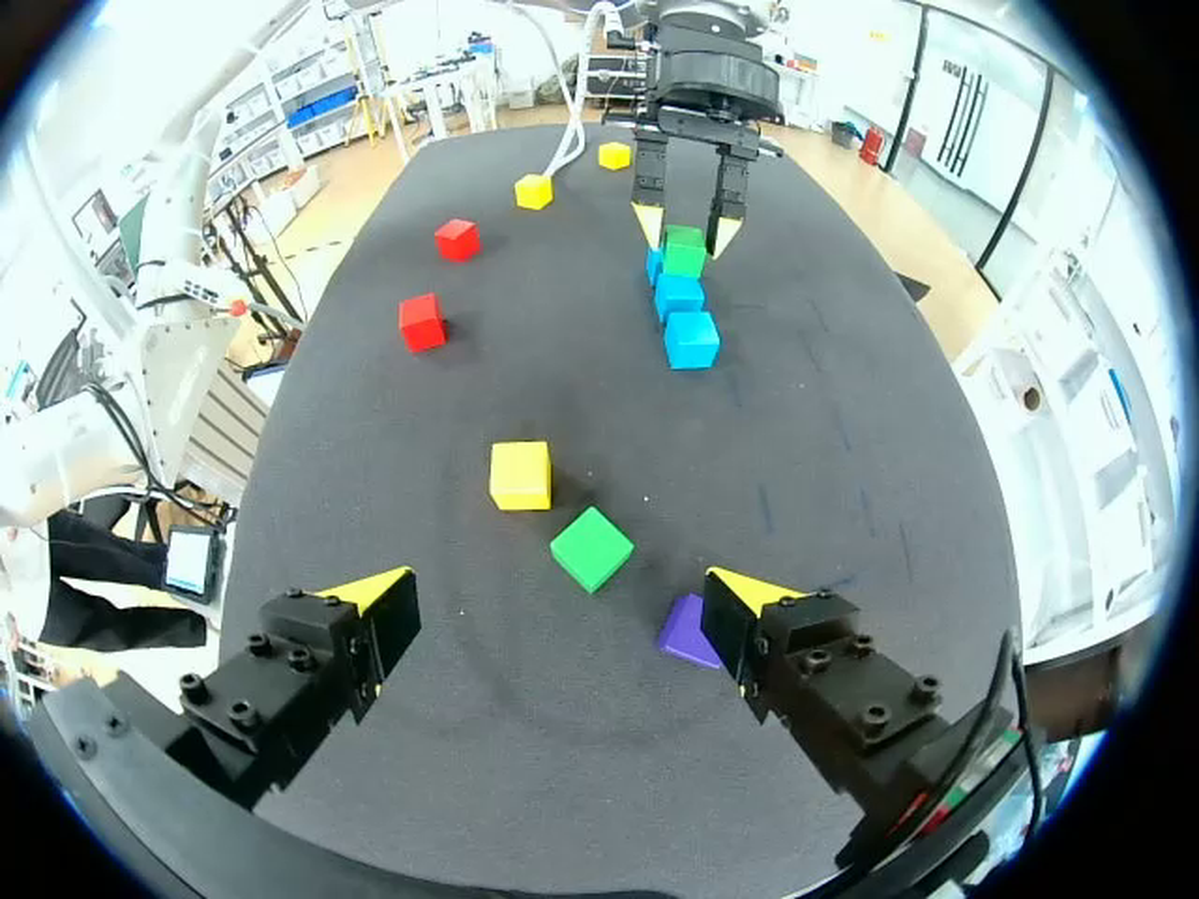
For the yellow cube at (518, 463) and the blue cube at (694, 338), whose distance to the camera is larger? blue cube
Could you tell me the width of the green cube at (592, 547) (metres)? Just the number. 0.031
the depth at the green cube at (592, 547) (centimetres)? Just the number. 18.7
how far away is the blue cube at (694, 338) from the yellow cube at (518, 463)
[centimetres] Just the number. 14.2
